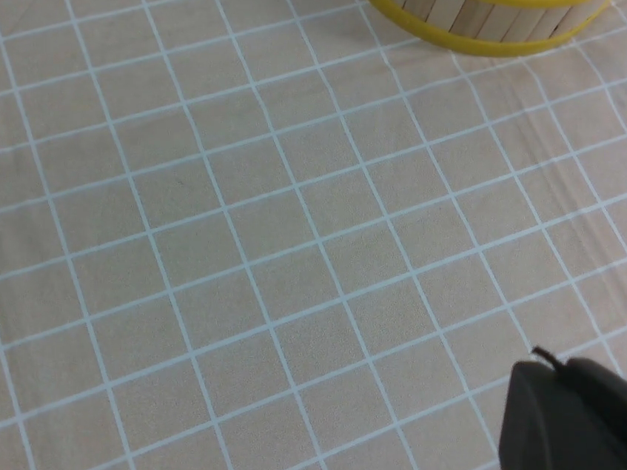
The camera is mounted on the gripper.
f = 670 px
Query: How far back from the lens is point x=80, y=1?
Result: 46.2 centimetres
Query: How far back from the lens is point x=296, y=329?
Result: 40.4 centimetres
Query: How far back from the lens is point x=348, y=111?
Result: 46.7 centimetres
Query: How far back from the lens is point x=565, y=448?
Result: 8.6 centimetres
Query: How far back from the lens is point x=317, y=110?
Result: 46.3 centimetres
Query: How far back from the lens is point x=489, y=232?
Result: 45.2 centimetres
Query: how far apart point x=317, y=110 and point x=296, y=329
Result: 15.5 centimetres
